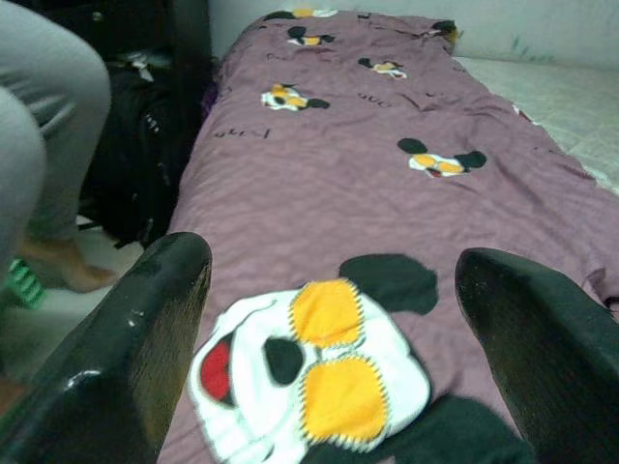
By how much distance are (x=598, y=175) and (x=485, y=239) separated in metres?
0.379

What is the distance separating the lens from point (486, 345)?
0.290ft

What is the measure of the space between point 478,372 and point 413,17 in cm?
120.9

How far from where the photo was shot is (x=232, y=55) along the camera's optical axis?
3.478ft

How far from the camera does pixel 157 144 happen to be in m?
0.954

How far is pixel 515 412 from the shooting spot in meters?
0.078

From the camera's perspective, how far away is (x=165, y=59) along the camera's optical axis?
3.150ft

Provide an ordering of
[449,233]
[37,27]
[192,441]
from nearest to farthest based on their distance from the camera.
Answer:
[192,441] < [449,233] < [37,27]

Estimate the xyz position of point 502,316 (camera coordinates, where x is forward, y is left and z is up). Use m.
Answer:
(0.080, -0.039, -0.018)

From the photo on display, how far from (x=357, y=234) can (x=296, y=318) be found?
154mm

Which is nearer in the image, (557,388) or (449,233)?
(557,388)

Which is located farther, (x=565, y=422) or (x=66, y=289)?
(x=66, y=289)

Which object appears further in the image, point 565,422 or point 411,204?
point 411,204

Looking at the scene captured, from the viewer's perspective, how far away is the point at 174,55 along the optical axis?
37.30 inches

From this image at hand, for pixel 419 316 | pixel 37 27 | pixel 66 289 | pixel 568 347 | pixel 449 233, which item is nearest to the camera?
pixel 568 347

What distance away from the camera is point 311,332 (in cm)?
34.4

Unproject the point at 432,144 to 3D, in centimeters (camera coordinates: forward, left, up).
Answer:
(68.8, -21.2, 15.0)

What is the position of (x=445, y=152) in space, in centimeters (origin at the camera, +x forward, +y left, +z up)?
(66.9, -22.7, 13.3)

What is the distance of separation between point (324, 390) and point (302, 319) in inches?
2.78

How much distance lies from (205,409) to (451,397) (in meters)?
0.186

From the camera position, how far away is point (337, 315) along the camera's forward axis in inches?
13.93

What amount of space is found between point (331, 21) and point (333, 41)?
0.368ft

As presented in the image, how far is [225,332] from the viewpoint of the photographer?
0.341 meters
